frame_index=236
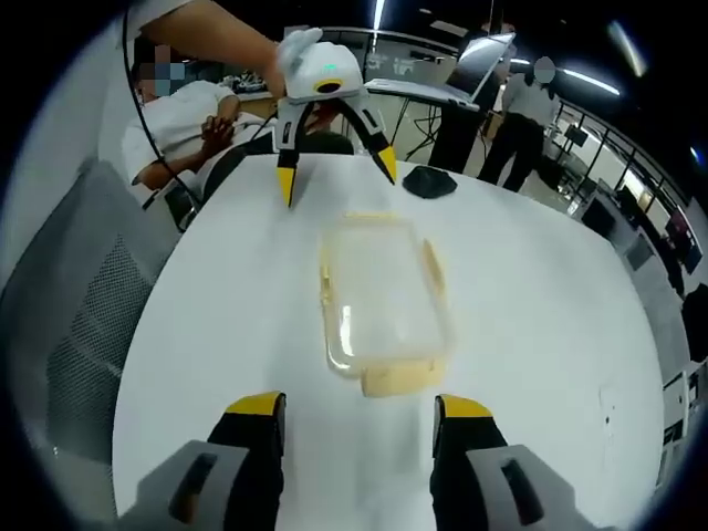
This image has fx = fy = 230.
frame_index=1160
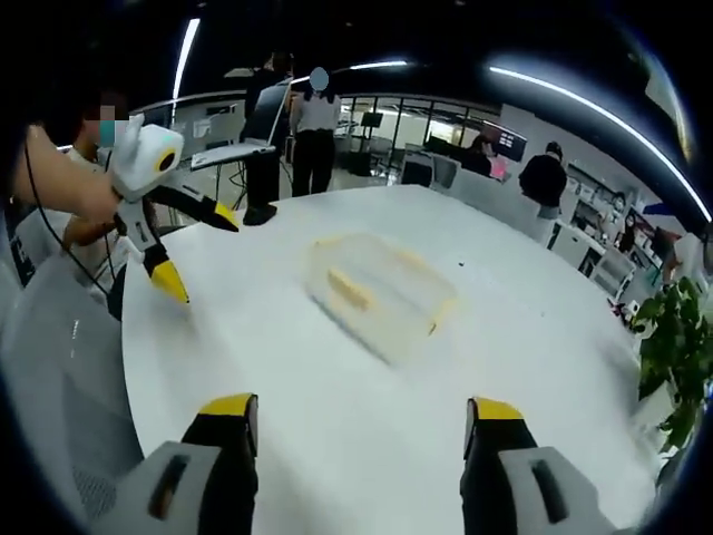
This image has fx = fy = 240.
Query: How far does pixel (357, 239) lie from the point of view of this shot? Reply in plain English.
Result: From where the picture was taken, pixel (357, 239) is about 33.9 cm away.
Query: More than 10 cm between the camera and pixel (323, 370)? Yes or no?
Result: Yes
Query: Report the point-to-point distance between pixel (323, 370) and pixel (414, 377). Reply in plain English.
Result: A string stretched from pixel (323, 370) to pixel (414, 377) would measure 9.9 cm.
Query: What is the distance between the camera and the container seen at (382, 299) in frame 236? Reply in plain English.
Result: Seen from the camera, the container seen at (382, 299) in frame 236 lies at a depth of 21.2 cm.
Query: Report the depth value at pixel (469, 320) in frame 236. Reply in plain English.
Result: The scene depth at pixel (469, 320) in frame 236 is 20.7 cm.
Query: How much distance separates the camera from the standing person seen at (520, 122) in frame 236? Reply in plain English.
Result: Relative to the camera, the standing person seen at (520, 122) in frame 236 sits at a depth of 88.5 cm.
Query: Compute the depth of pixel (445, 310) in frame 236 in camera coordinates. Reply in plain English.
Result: Looking through the camera, pixel (445, 310) in frame 236 is about 21.1 cm away.
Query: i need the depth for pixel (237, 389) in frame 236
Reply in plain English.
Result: The distance from the camera to pixel (237, 389) in frame 236 comes out to 14.9 cm.
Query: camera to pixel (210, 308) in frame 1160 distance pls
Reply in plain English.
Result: The camera is separated from pixel (210, 308) in frame 1160 by 27.3 cm.
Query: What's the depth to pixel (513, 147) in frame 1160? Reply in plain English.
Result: The estimated depth of pixel (513, 147) in frame 1160 from the camera is 199.5 cm.
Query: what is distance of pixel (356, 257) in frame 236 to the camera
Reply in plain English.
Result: The range from the camera to pixel (356, 257) in frame 236 is 24.0 cm.
